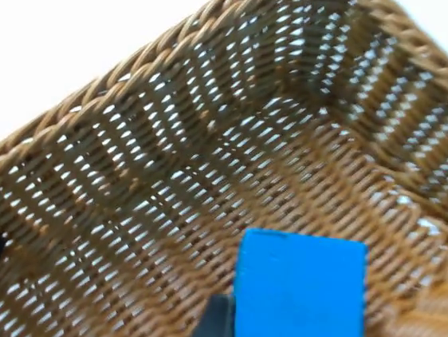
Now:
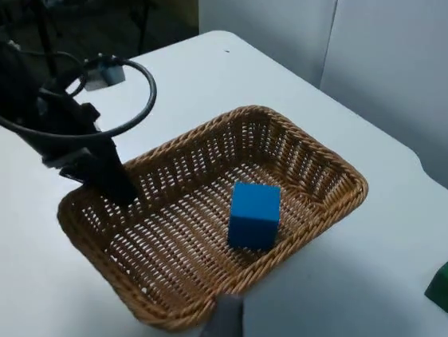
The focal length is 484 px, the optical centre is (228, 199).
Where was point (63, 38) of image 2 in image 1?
out of view
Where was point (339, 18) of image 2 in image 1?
out of view
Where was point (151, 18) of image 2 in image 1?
out of view
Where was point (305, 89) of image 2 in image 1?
out of view
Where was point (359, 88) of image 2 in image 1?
out of view
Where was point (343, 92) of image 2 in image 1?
out of view
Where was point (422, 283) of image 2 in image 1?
out of view
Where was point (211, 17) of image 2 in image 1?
out of view
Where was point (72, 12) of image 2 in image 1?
out of view
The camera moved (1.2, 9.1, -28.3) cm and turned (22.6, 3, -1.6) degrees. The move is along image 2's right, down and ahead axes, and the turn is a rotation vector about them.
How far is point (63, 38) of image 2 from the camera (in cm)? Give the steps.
In image 1: out of view, so can't triangulate
Depth by eye ≈ 248.2 cm
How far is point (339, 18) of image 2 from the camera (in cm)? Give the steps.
In image 1: out of view, so can't triangulate
Depth by eye ≈ 84.9 cm
